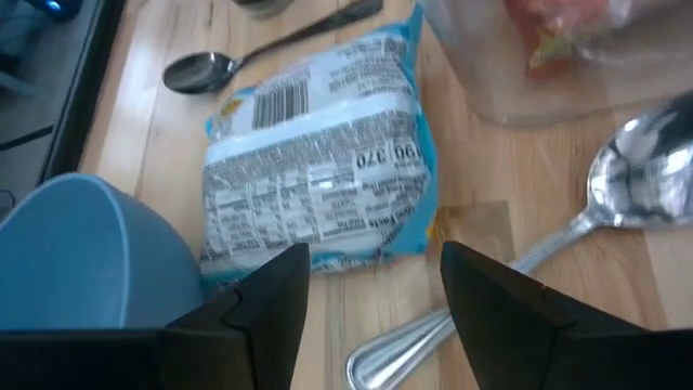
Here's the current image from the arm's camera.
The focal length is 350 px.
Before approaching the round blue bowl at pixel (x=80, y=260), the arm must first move 18.1 cm left and 5.7 cm down.
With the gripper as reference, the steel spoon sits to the right.
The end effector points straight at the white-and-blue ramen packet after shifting 2.5 cm left and 1.8 cm up.
